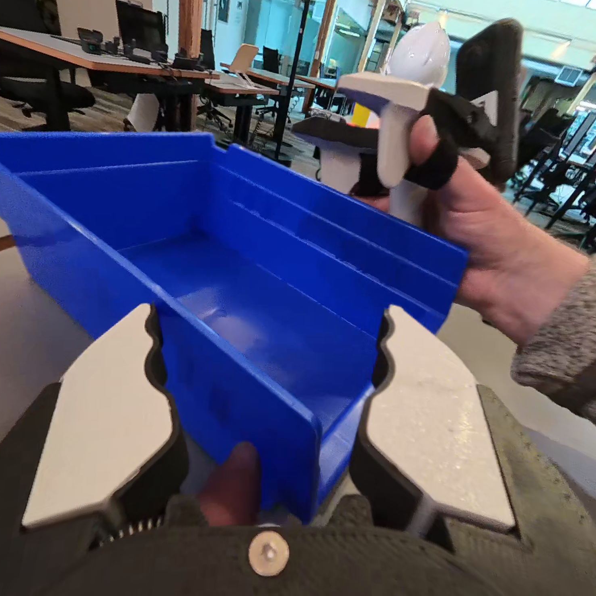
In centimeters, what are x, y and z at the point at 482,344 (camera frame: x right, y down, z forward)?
(19.0, 5.2, 35.4)

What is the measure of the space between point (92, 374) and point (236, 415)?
6.0cm

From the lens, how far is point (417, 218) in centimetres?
27.2

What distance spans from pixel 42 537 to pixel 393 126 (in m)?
0.247

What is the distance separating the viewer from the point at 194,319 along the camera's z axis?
0.122 meters

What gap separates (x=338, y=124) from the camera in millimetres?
282

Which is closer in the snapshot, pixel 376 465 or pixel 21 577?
pixel 21 577

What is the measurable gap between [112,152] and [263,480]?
286mm

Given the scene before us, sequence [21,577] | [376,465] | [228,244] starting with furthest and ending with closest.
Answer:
[228,244] > [376,465] > [21,577]

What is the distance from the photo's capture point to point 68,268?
0.595 feet

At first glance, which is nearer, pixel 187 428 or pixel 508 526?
pixel 508 526

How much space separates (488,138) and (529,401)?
0.720 feet

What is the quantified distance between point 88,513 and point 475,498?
0.071 meters

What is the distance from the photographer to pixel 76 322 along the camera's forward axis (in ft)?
0.741

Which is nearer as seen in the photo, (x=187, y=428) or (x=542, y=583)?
(x=542, y=583)

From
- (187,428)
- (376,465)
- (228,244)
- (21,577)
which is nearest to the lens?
(21,577)

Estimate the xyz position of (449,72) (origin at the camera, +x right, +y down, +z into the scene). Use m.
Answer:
(2.267, -3.404, 5.569)

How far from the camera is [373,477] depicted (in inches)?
2.67

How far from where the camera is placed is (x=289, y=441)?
4.31 inches

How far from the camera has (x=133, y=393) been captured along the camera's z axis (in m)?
0.076

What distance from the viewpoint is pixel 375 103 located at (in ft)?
0.724

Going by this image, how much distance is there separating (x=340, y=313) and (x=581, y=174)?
18.347ft

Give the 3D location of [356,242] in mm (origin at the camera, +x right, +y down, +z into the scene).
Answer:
(47, -44, 283)
